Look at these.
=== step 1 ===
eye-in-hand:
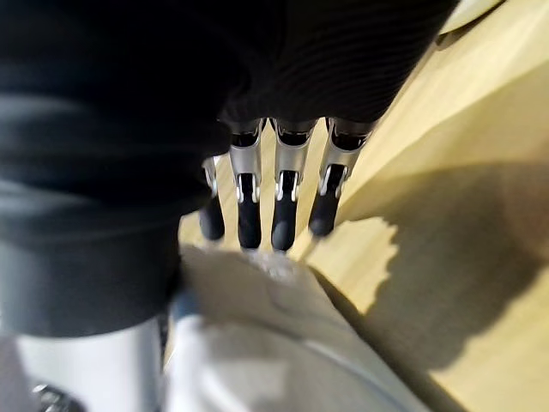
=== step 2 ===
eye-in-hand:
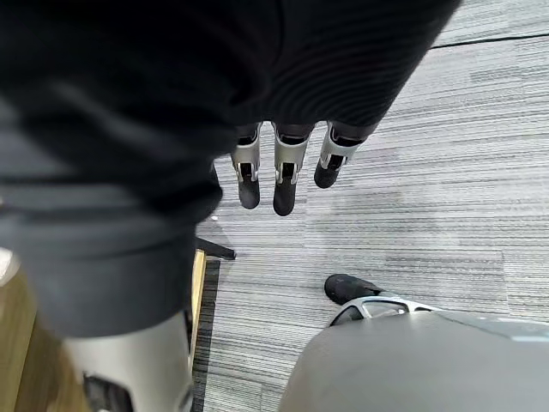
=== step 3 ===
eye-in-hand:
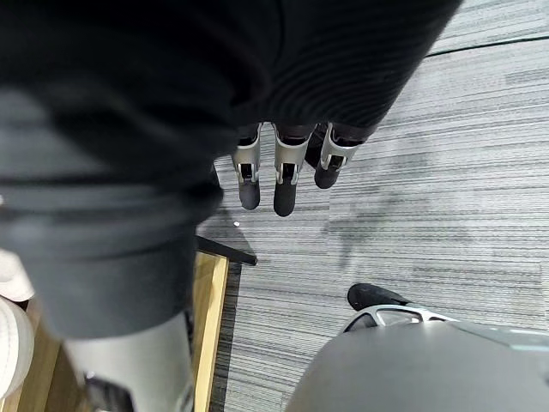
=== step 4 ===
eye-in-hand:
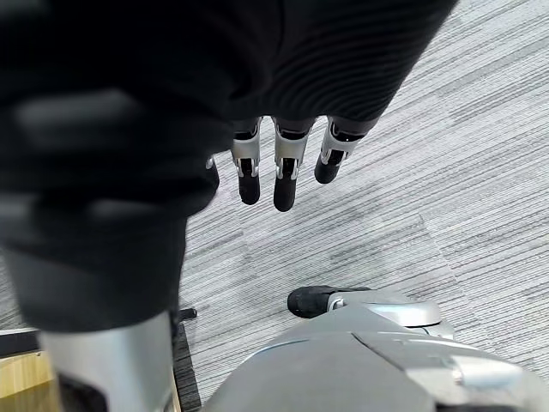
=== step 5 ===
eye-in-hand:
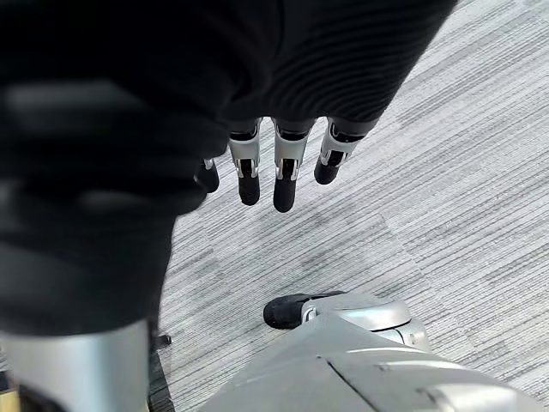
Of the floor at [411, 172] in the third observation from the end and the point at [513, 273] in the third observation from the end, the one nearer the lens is the point at [513, 273] in the third observation from the end.
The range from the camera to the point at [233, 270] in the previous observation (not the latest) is 62.9 cm.
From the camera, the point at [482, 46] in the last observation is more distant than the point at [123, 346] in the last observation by 48.0 cm.
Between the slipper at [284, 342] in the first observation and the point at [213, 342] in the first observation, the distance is 2.4 cm.
